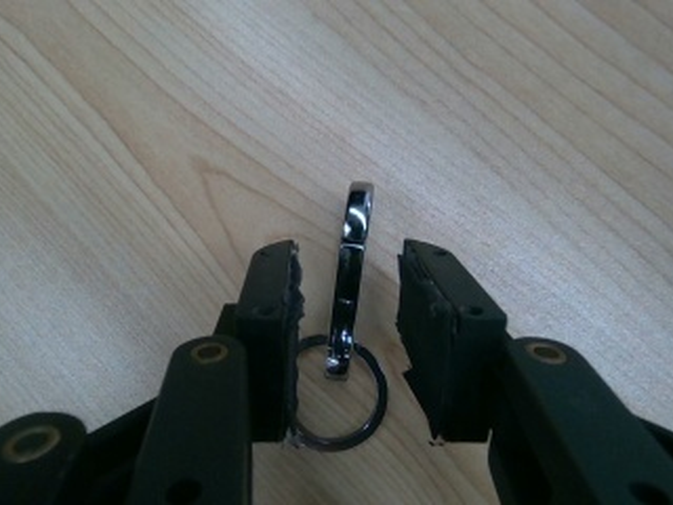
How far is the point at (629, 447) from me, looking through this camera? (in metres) 0.054 m
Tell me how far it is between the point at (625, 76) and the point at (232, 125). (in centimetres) 11.2 cm
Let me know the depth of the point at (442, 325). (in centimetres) 7.8 cm
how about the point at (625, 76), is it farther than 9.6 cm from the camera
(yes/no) yes
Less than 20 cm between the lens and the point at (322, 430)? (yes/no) yes
